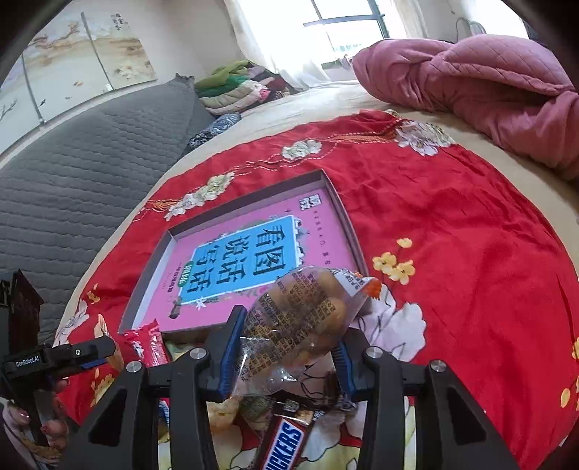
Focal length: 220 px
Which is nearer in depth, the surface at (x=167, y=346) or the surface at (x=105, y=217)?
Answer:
The nearer one is the surface at (x=167, y=346).
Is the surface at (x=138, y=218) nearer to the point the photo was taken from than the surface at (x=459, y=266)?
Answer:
no
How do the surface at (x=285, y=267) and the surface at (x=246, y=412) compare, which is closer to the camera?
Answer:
The closer one is the surface at (x=246, y=412).
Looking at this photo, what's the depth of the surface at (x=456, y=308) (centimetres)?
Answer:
I'd say 13 cm.
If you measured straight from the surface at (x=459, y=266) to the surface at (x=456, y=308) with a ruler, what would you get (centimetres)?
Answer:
Roughly 5 cm.
